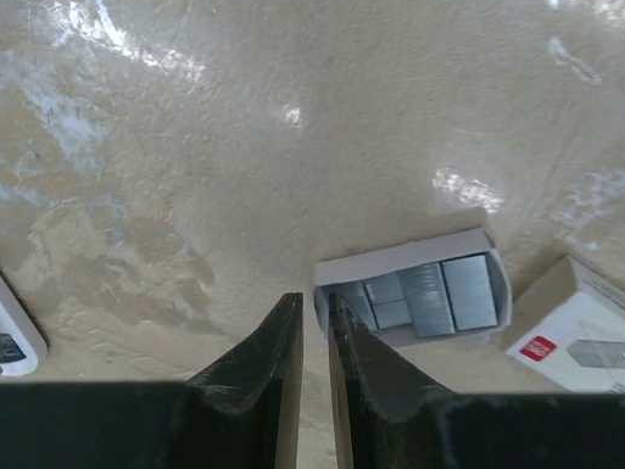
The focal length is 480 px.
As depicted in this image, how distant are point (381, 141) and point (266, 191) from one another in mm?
38

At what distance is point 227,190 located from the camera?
5.92 inches

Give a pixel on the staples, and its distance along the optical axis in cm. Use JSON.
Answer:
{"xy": [422, 299], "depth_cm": 15.3}

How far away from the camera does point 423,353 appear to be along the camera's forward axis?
172mm

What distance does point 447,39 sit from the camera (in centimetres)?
12.1

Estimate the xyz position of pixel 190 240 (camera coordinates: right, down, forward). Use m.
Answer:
(-0.041, 0.002, 0.161)

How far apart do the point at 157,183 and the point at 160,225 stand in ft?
0.05

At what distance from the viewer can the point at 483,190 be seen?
5.48 inches

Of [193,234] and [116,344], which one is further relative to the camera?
[116,344]

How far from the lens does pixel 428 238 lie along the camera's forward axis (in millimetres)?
149

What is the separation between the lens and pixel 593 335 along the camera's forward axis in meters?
0.14

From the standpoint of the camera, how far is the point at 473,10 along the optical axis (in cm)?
11.7

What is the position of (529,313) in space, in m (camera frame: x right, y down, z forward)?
(0.067, 0.024, 0.146)

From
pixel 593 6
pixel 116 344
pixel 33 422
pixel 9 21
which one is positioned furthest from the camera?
pixel 116 344

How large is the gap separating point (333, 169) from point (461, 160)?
37mm

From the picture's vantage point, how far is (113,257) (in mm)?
169

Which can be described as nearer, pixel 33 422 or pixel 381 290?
pixel 33 422

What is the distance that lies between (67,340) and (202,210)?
90mm
